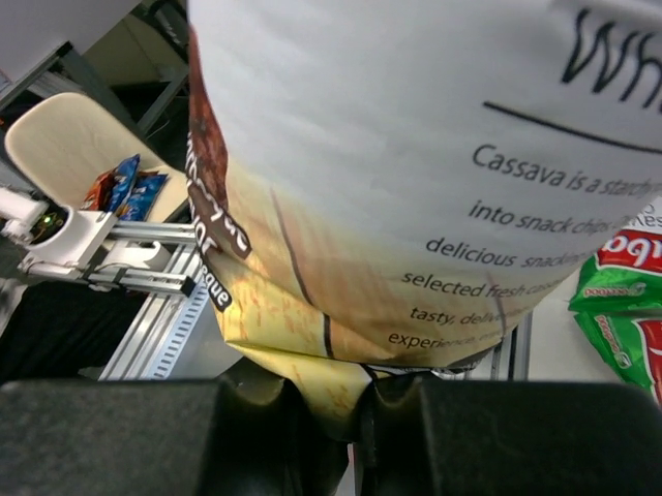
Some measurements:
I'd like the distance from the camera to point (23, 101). 166.3 cm
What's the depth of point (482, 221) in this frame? 6.7 cm
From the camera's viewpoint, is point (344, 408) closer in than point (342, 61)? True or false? False
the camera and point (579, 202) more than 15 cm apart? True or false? False
